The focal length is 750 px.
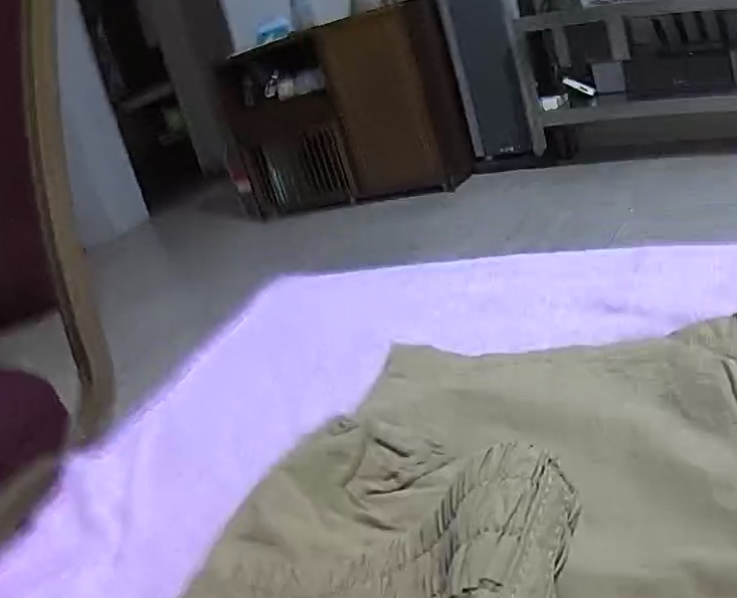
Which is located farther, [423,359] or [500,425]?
[423,359]

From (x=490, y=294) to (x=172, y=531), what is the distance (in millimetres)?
279

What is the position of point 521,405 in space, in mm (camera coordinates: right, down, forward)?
(73, 50, 348)

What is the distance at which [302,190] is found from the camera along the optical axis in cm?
262.6

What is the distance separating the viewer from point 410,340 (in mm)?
505

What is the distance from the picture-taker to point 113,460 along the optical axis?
1.573 ft

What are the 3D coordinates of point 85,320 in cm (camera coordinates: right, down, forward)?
(-22.5, 0.8, 56.6)

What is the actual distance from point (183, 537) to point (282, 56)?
2316 millimetres

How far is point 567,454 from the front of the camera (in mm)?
307

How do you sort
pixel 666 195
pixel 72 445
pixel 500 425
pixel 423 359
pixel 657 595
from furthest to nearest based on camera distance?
pixel 666 195 → pixel 72 445 → pixel 423 359 → pixel 500 425 → pixel 657 595

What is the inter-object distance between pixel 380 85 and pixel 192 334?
3.167ft

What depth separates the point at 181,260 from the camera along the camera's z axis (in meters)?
2.659

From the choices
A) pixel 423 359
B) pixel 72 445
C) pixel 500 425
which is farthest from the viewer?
pixel 72 445

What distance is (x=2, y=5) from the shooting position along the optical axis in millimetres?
542

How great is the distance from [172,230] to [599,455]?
312.1cm

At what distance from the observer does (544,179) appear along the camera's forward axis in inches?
85.76

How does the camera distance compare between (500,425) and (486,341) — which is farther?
(486,341)

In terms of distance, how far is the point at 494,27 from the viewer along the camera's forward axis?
7.267 feet

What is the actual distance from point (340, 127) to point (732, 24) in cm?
126.1

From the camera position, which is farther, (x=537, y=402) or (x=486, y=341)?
(x=486, y=341)

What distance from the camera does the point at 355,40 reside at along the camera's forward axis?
2.258 meters

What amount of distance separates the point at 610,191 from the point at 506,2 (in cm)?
72.4

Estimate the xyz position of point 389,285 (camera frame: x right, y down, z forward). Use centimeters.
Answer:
(1.7, -1.1, 61.0)
